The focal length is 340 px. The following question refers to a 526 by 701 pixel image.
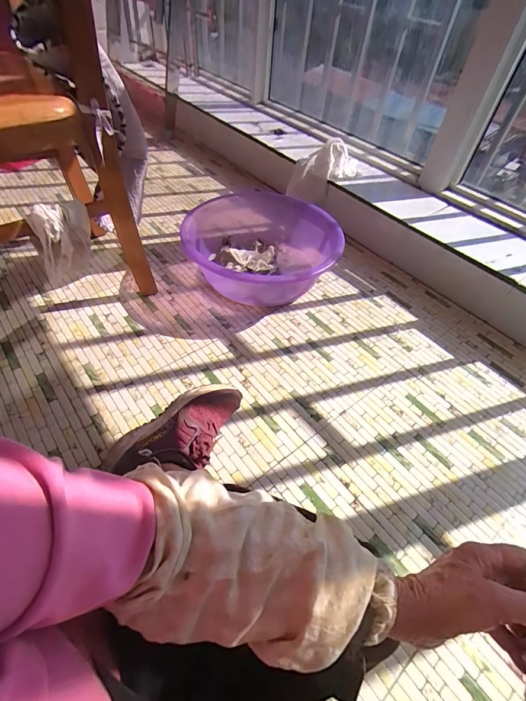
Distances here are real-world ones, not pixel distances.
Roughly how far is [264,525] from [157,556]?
0.08 m

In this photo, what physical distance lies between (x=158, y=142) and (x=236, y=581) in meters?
1.77

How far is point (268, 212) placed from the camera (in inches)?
42.70

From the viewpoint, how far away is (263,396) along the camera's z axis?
691 millimetres

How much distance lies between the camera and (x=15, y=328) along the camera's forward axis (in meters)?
0.78

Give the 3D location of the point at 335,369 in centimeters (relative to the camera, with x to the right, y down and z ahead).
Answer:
(15.9, 4.2, 75.3)

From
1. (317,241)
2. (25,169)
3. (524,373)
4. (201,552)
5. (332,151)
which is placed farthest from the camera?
(25,169)

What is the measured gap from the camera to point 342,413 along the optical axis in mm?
680

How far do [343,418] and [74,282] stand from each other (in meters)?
0.74

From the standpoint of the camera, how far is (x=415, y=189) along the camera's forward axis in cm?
106.9

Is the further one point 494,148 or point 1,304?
point 494,148

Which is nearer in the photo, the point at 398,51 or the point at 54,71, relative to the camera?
the point at 54,71

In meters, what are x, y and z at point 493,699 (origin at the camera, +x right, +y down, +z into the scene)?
(0.286, 0.434, 0.428)

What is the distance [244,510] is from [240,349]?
0.54 m

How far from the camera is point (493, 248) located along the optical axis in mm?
882

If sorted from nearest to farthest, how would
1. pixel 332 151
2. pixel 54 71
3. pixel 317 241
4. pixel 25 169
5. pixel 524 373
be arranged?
1. pixel 54 71
2. pixel 524 373
3. pixel 317 241
4. pixel 332 151
5. pixel 25 169

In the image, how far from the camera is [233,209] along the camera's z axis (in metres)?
1.08

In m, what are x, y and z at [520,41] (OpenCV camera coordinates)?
(0.588, -0.704, 0.784)

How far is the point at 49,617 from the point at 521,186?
1340 millimetres

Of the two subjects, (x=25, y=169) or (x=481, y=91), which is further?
(x=25, y=169)

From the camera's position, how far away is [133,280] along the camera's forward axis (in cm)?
90.0

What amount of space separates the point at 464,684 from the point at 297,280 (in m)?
0.67

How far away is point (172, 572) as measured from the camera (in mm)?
220
